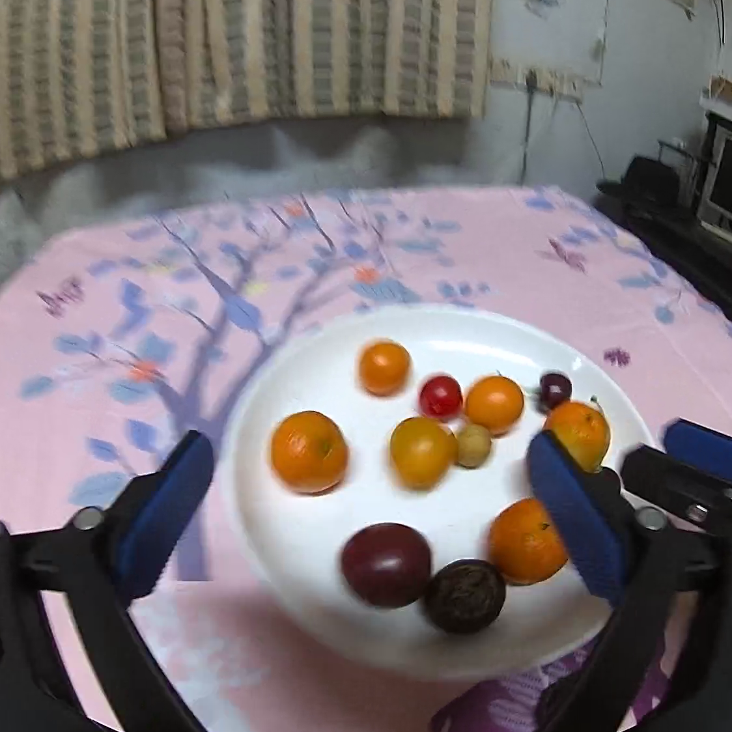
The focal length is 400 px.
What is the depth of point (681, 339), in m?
0.317
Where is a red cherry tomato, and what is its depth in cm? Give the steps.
Position in the image: (441, 395)
Opposite edges: (419, 397), (462, 397)
Apparent span = 462 - 419 = 43 px
Real span ≈ 2.7 cm
Distance from the camera = focal length × real span / apparent span = 400 × 2.7 / 43 = 25.1 cm
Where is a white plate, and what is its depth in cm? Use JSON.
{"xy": [294, 536], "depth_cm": 18.3}
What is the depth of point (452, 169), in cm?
105.1
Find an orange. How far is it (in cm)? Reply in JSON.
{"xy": [525, 545], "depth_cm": 15.2}
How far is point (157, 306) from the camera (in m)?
0.348
